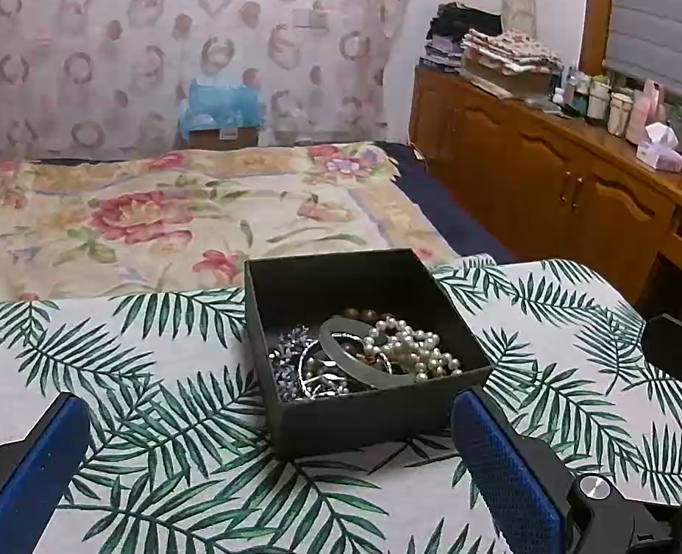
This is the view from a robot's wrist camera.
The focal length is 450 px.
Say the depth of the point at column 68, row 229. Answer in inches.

37.3 inches

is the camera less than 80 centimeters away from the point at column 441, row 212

no

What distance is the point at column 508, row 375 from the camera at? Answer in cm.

32.6 centimeters

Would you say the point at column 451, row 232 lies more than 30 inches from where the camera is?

yes

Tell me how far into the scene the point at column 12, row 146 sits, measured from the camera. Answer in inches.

64.0 inches

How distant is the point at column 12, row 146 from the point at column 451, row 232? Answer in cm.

191.6 centimeters

